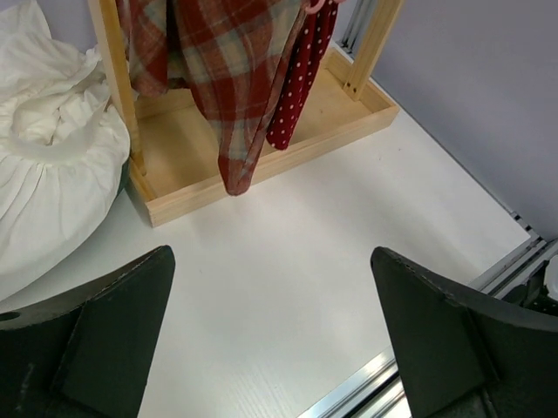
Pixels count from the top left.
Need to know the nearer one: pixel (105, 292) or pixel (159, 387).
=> pixel (105, 292)
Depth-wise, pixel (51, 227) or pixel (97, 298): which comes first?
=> pixel (97, 298)
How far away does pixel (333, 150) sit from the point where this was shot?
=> 0.69 m
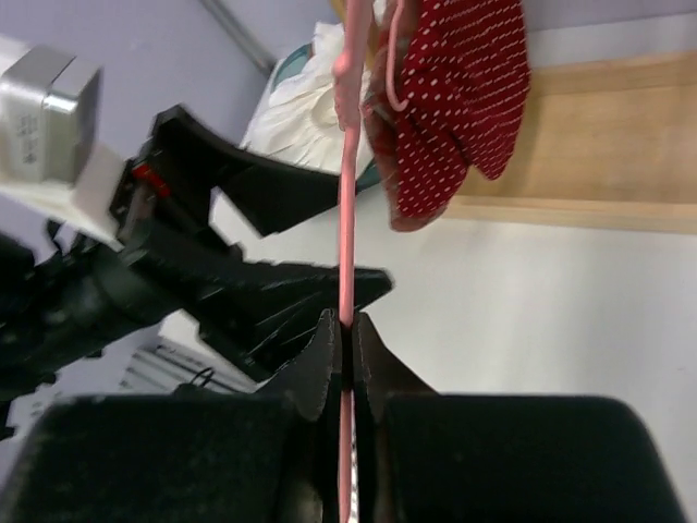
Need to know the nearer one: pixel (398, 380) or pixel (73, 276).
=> pixel (398, 380)
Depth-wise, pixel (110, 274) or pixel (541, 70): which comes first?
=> pixel (110, 274)
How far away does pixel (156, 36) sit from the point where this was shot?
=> 0.81 m
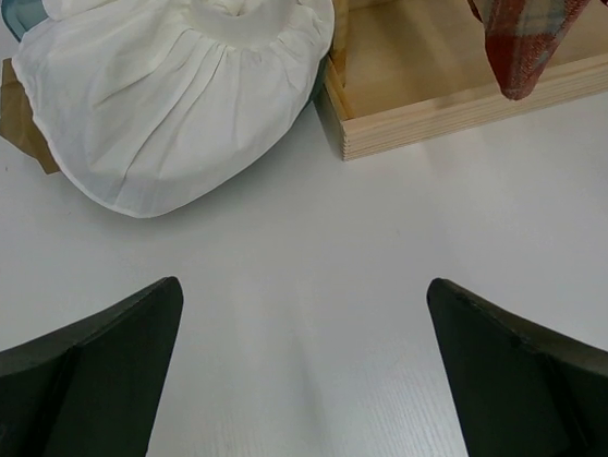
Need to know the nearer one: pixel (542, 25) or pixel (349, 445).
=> pixel (542, 25)
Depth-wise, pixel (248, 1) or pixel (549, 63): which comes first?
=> pixel (248, 1)
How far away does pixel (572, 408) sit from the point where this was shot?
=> 0.07 m
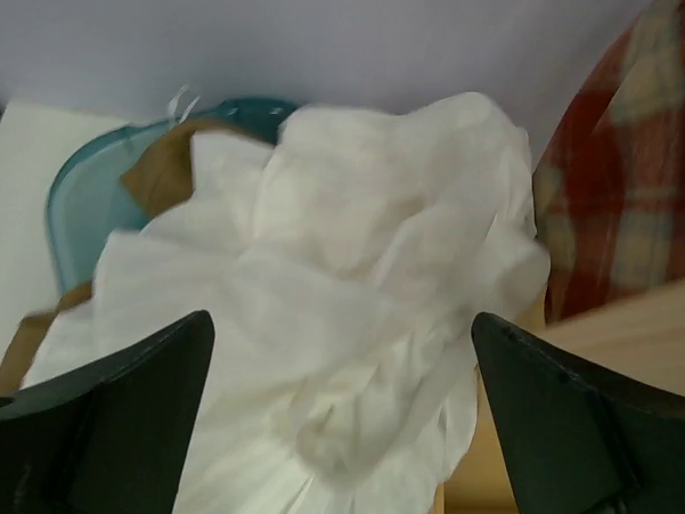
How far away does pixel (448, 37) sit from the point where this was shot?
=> 0.34 m
